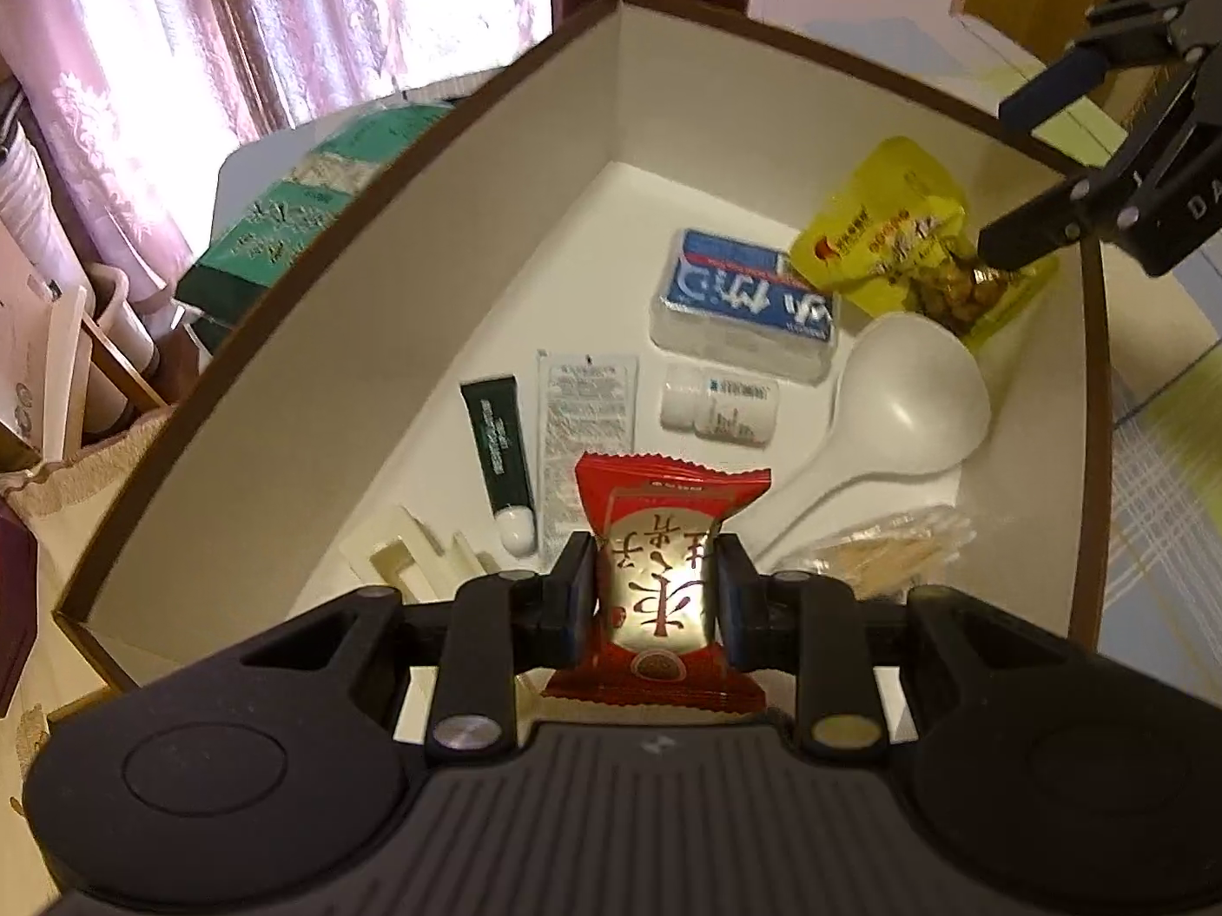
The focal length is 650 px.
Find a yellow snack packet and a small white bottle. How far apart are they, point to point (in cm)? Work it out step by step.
Yellow snack packet: pixel (887, 242), depth: about 26.8 cm
Small white bottle: pixel (732, 406), depth: about 25.8 cm
Gap across the image: about 10.1 cm
Depth gap = 26.8 - 25.8 = 1.0 cm
Distance = sqrt(gap across the image^2 + depth gap^2) = sqrt(10.1^2 + 1.0^2) = 10.1 cm
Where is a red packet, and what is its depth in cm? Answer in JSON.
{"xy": [655, 512], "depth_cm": 13.0}
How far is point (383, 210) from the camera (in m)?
0.19
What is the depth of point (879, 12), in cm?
71.5
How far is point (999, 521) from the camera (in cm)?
20.7
